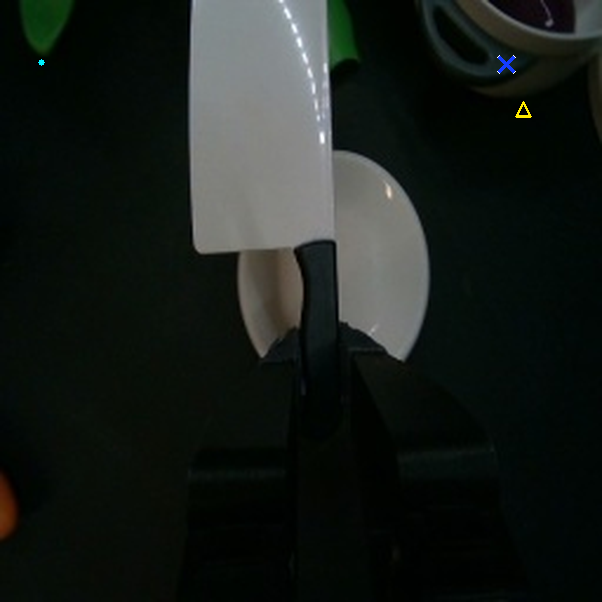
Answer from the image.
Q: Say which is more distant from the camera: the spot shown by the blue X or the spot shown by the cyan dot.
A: The spot shown by the cyan dot
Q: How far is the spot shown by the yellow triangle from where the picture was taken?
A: Approx. 215 mm
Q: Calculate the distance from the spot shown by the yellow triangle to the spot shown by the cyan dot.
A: Approx. 298 mm
